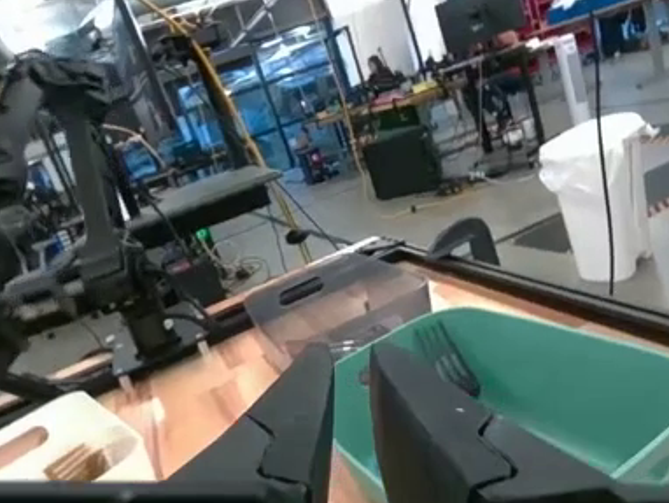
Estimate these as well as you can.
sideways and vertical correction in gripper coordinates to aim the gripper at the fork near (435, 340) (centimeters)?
Right 8.8 cm and down 14.8 cm.

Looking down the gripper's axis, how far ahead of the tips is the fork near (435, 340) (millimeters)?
287 mm.

